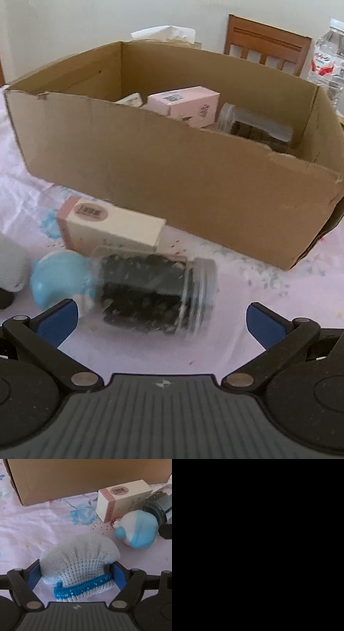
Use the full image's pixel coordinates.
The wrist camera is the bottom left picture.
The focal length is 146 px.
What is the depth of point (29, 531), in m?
0.187
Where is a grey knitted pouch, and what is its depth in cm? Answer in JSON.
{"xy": [80, 554], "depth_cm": 12.8}
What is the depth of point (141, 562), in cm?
16.4
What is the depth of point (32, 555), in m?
0.168
